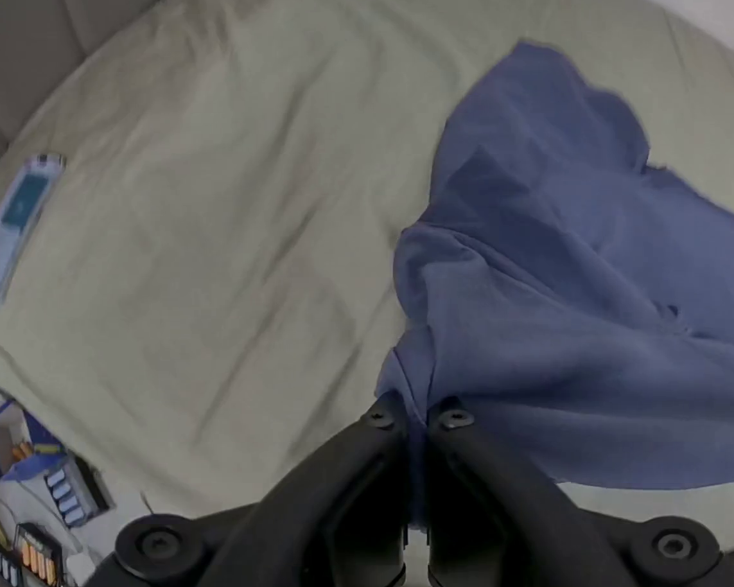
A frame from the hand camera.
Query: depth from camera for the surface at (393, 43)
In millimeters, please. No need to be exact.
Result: From where the picture was taken, the surface at (393, 43) is about 332 millimetres away.
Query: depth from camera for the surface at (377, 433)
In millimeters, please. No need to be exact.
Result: From where the picture was taken, the surface at (377, 433) is about 87 millimetres away.
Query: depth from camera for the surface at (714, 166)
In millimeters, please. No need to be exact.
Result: From where the picture was taken, the surface at (714, 166) is about 298 millimetres away.
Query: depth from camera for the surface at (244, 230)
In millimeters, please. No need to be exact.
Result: From where the picture was taken, the surface at (244, 230) is about 241 millimetres away.
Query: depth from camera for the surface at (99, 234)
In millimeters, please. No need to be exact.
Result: From where the picture was taken, the surface at (99, 234) is about 236 millimetres away.
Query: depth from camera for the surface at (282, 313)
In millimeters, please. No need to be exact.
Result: From where the picture was taken, the surface at (282, 313) is about 220 millimetres away.
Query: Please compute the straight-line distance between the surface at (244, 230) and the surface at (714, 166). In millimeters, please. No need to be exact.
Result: From the surface at (244, 230) to the surface at (714, 166) it is 541 millimetres.
